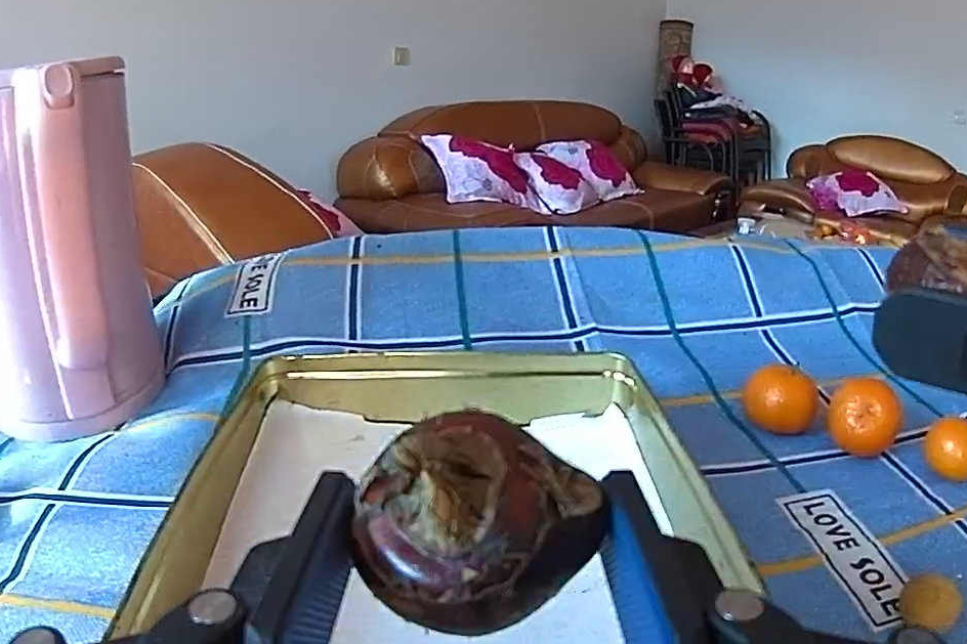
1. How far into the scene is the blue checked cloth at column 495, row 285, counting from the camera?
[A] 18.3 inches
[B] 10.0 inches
[A] 18.3 inches
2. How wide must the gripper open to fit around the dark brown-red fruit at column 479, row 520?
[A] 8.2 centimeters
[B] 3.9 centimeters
[B] 3.9 centimeters
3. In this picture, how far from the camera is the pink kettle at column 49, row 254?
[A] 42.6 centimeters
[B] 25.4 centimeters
[B] 25.4 centimeters
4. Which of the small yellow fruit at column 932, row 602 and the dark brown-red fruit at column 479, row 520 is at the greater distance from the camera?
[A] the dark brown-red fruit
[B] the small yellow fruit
[B] the small yellow fruit
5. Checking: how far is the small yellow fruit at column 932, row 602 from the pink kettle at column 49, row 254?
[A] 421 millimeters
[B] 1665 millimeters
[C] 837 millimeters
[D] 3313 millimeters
[A] 421 millimeters
